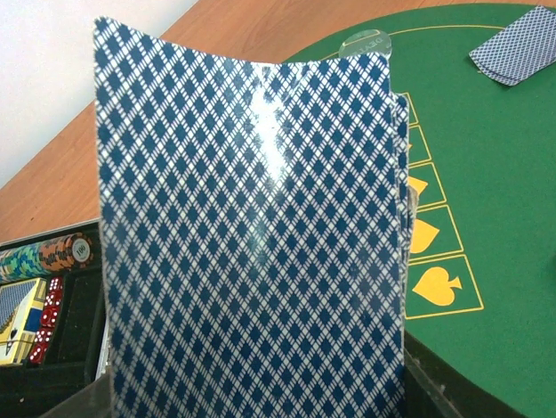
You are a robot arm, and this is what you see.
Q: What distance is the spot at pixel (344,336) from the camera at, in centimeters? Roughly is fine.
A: 7 cm
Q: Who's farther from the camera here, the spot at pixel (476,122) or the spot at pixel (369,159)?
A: The spot at pixel (476,122)
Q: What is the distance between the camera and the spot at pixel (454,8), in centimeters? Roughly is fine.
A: 39 cm
